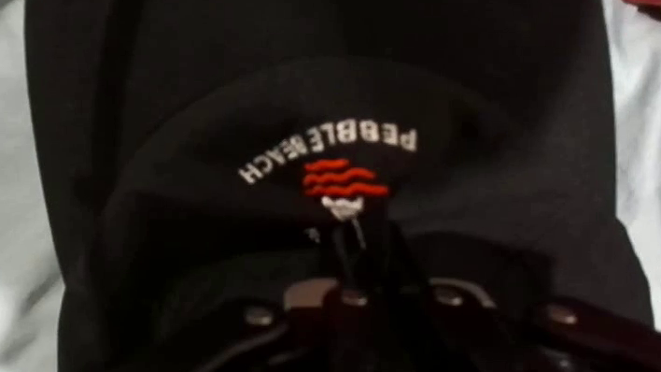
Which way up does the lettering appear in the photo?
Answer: Upside down
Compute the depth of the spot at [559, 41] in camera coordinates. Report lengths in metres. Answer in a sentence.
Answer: In this image, the depth of the spot at [559, 41] is roughly 0.157 m.
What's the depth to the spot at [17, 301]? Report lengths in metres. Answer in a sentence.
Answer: Along the camera's viewing axis, the spot at [17, 301] is 0.288 m out.
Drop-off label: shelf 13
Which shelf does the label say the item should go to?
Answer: Shelf 13
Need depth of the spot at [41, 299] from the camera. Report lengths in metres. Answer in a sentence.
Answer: The spot at [41, 299] has a depth from the camera of 0.290 m.
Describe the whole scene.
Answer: A black fabric item with curved white lettering reading PEBBLE BEACH and a red wavy emblem fills most of the view, resting on a pale surface. The dark gripper, with shiny round fasteners, reaches in from the bottom edge. The picture is dim and a bit blurry.
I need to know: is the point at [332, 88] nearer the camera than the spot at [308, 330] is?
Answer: no
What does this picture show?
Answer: It shows a gripper over a black fabric item embroidered with PEBBLE BEACH and red wavy lines.
